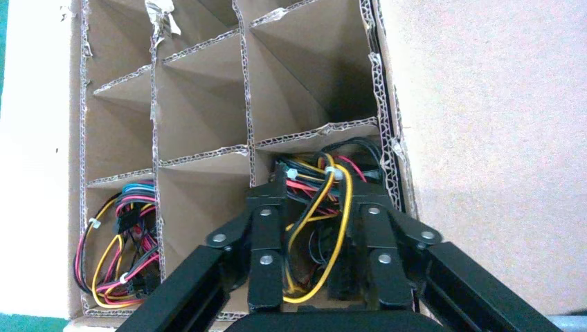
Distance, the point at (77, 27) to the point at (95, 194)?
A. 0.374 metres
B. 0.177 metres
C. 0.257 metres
B
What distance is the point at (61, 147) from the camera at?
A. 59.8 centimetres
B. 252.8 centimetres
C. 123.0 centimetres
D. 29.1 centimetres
D
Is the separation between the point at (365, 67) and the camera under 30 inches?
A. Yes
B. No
A
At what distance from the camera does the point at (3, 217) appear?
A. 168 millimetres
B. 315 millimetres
B
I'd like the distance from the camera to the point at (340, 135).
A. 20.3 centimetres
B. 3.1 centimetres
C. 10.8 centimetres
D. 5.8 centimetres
A
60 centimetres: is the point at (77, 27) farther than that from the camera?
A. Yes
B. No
B
